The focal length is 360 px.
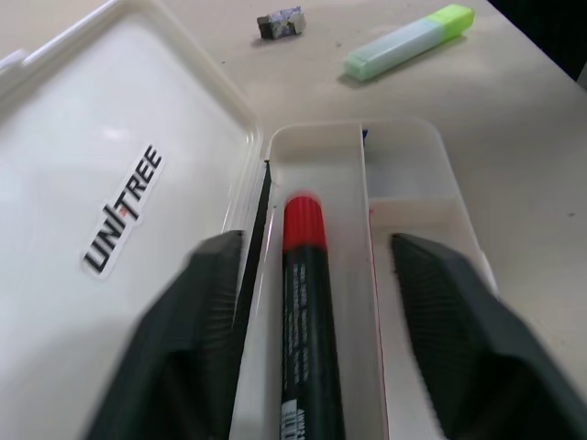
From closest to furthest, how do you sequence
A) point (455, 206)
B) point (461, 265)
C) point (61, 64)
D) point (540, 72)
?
point (461, 265), point (61, 64), point (455, 206), point (540, 72)

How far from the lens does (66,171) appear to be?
0.096 m

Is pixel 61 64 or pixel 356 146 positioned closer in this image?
pixel 61 64

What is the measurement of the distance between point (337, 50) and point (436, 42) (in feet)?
0.256

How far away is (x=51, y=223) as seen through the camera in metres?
0.088

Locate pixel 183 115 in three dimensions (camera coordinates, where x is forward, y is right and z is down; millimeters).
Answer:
(143, -44, -42)

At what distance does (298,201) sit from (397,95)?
0.133 metres

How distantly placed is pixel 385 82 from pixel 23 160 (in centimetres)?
22.7

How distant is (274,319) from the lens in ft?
0.426

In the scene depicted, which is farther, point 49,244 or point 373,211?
point 373,211

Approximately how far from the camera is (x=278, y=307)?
0.133 metres

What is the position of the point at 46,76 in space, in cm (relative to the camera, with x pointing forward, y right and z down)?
(10.0, -6.9, -4.1)

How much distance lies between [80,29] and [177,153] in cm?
4.8

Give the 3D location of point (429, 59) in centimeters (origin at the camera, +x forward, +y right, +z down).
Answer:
(26.7, 10.1, -12.1)

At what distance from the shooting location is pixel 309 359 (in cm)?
10.4

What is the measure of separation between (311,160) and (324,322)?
0.104 m

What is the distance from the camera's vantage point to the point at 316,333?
0.109 meters

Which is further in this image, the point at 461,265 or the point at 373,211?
the point at 373,211

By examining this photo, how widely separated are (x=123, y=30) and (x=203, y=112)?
0.134 feet

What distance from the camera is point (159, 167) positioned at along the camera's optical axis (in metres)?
0.124

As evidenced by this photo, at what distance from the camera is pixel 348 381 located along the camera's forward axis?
114 millimetres

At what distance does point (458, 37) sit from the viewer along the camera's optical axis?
0.284 metres

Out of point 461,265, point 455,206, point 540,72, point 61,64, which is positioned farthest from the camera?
point 540,72
